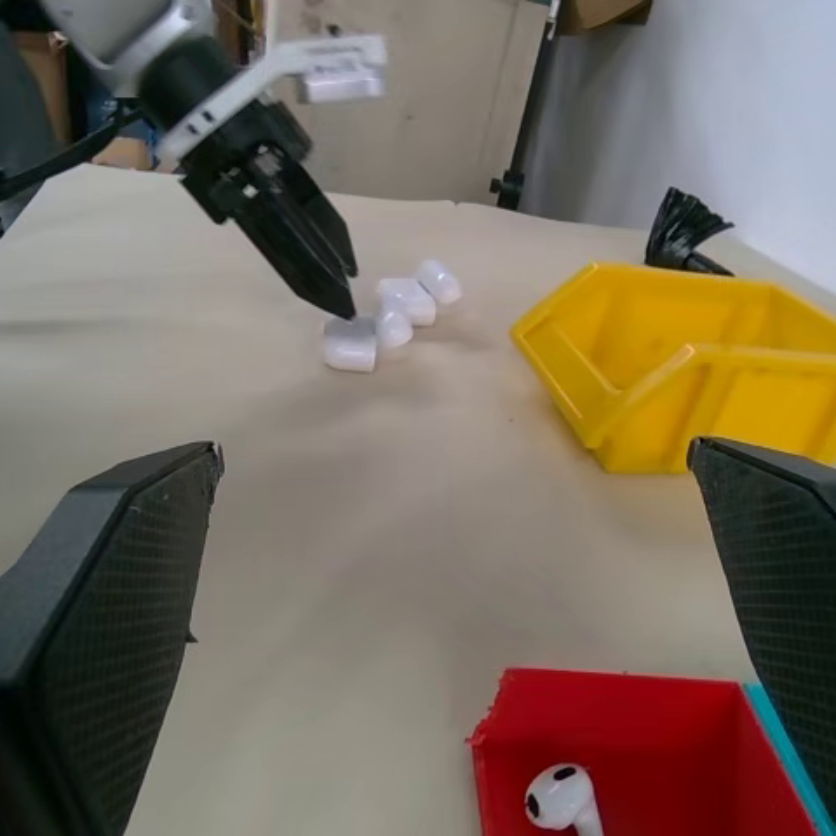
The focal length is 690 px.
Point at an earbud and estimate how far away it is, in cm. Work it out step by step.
Pixel: (561, 802)
Edges: (526, 800), (594, 800)
Size in pixels = 594 - 526 = 68 px
Actual size ≈ 1.8 cm
Depth = focal length · actual size / size in pixels = 690 · 1.8 / 68 = 18.3 cm
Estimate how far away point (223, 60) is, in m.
0.316
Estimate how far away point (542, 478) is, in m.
0.354
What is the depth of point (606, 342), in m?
0.437
